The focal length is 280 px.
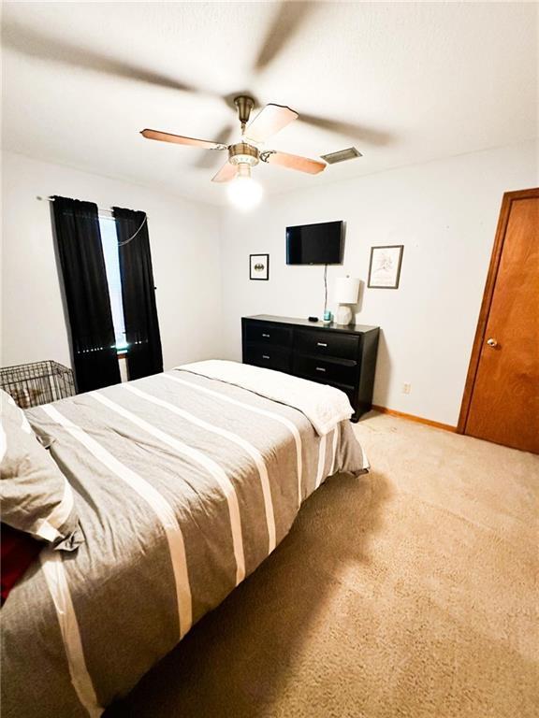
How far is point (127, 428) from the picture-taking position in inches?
56.9

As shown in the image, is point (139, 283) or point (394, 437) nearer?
point (394, 437)

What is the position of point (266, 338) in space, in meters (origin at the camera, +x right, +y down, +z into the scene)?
(-0.04, -0.24, 3.42)

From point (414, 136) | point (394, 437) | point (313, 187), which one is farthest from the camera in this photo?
point (313, 187)

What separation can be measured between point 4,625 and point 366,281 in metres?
3.24

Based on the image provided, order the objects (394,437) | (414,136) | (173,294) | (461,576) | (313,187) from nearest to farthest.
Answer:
1. (461,576)
2. (414,136)
3. (394,437)
4. (313,187)
5. (173,294)

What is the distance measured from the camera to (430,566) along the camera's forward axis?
57.9 inches

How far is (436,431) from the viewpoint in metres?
2.78

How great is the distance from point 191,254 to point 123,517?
142 inches

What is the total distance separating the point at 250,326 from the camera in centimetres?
352

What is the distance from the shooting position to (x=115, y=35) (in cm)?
127

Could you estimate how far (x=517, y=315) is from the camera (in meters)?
2.31

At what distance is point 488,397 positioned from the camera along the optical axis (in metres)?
2.53

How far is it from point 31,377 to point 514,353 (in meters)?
4.42

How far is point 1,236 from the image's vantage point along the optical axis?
8.13ft

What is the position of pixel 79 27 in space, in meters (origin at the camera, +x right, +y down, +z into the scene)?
(-0.82, -1.43, 1.23)

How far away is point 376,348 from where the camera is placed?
309cm

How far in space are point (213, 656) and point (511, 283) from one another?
3.06m

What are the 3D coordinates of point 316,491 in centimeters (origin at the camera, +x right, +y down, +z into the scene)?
(33, 93, 199)

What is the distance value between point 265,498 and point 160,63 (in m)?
2.17

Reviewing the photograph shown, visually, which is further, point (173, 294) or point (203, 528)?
point (173, 294)

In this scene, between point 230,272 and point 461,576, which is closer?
point 461,576

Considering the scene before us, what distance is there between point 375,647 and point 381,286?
273cm
